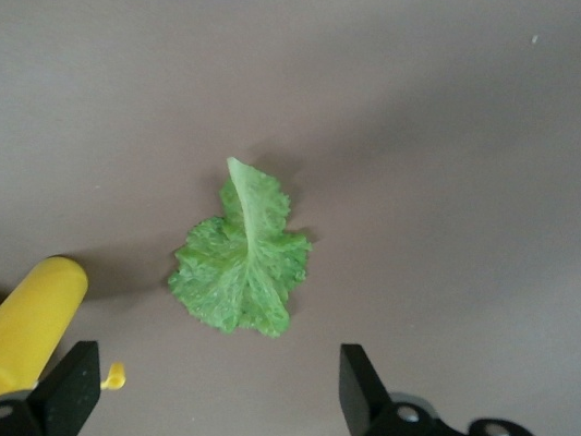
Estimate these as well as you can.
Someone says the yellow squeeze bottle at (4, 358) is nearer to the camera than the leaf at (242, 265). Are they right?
yes
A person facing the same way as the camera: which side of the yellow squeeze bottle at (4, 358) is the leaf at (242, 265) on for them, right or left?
right
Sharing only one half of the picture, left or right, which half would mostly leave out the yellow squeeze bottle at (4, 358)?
right
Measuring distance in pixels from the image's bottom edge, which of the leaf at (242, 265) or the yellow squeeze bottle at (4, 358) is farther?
the leaf
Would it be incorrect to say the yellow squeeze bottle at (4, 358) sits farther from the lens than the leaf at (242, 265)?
yes
